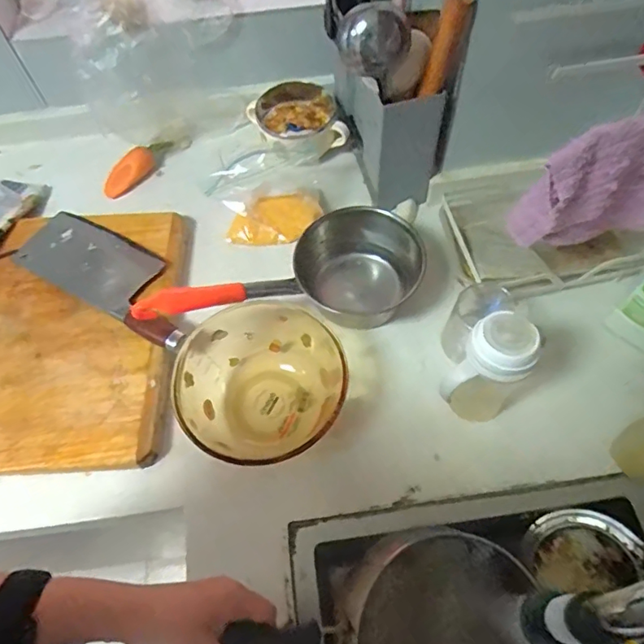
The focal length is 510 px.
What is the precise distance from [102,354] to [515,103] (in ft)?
1.884

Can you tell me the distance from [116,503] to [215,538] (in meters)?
0.113

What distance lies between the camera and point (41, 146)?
2.662 ft

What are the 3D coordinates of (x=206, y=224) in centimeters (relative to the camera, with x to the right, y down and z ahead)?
(-16.0, -13.6, 71.1)

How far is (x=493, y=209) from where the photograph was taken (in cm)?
68.4

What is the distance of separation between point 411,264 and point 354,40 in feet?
0.792

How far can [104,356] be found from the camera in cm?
60.1

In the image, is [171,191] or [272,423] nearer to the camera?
[272,423]

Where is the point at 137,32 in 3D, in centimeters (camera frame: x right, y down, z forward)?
(-24.1, -37.9, 66.7)

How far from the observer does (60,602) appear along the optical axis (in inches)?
13.35

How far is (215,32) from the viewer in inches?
28.08

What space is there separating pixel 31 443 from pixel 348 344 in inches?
14.58

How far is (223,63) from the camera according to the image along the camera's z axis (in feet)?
2.464

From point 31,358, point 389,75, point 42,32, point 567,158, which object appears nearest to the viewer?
point 567,158

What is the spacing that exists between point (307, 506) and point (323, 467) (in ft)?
0.146

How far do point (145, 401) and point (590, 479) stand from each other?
49.3 centimetres

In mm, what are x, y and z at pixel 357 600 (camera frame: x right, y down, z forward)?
(29, 231, 423)

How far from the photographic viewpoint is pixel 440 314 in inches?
25.50

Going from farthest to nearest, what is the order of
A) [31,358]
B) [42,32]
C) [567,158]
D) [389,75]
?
[42,32]
[31,358]
[389,75]
[567,158]

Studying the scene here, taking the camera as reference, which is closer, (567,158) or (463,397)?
(567,158)

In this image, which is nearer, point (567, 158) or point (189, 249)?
point (567, 158)

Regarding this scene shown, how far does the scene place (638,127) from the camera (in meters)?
0.403

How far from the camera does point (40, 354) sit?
608 mm
